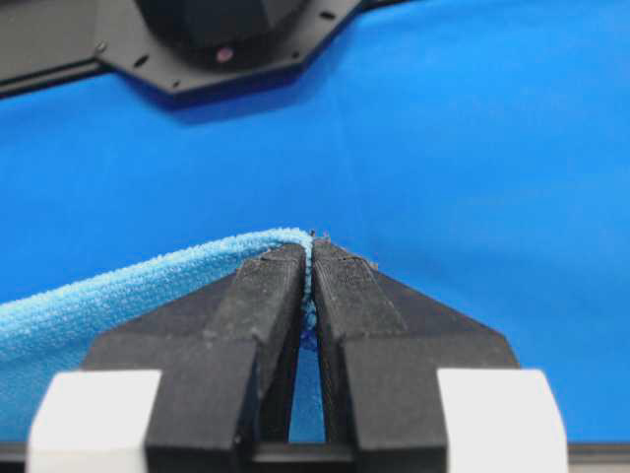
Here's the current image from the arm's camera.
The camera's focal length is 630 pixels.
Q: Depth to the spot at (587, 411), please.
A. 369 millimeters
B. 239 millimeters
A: B
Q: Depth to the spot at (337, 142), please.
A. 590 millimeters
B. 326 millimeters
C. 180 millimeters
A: B
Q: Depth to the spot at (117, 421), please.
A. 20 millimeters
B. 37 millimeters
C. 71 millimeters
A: C
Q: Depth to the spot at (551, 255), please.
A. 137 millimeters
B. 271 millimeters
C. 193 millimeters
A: B
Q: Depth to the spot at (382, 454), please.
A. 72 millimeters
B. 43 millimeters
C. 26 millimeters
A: A
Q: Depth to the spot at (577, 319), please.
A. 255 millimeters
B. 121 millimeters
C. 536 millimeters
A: A
